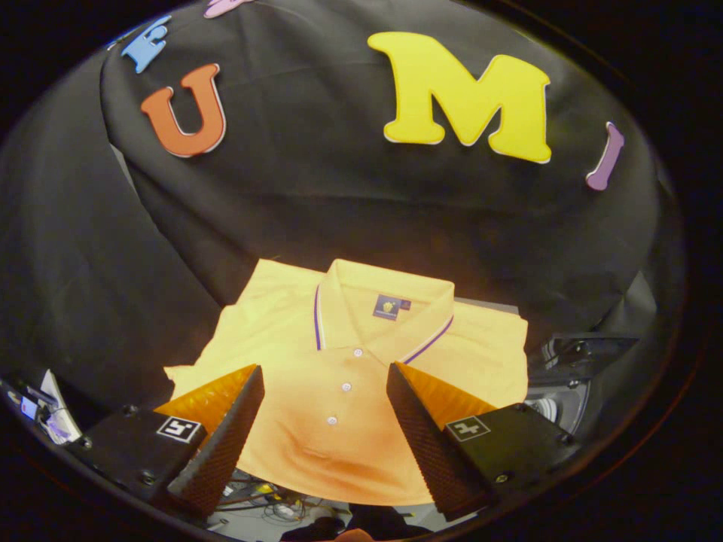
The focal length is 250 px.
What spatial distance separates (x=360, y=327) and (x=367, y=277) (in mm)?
72

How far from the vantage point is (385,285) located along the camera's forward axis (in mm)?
295

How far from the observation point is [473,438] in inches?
2.32

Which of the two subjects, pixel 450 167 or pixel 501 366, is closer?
pixel 501 366

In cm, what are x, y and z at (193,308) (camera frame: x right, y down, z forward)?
(-81.1, 20.4, 98.6)

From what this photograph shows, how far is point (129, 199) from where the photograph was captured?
0.594 metres

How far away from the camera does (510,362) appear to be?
0.228 m

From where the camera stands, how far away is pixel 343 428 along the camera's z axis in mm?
183

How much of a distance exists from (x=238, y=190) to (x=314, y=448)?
78.6 cm

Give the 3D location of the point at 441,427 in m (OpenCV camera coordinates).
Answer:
(0.034, 0.068, 0.074)

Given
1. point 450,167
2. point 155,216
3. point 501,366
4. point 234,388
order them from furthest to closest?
point 155,216
point 450,167
point 501,366
point 234,388

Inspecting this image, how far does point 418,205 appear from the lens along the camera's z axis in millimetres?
641

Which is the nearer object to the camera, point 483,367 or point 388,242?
point 483,367

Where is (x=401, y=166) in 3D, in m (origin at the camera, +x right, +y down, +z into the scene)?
(0.106, -0.292, 0.552)

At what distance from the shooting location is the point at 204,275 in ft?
3.391

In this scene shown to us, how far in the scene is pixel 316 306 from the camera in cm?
28.1

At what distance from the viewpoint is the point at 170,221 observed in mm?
803

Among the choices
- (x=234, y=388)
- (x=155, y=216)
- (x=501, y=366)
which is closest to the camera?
(x=234, y=388)

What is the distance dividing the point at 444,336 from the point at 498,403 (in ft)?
0.363

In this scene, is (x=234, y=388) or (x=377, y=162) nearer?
(x=234, y=388)

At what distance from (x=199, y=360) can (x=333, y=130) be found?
1.928 feet

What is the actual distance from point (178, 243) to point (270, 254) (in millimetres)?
461

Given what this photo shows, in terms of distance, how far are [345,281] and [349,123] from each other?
0.439 meters
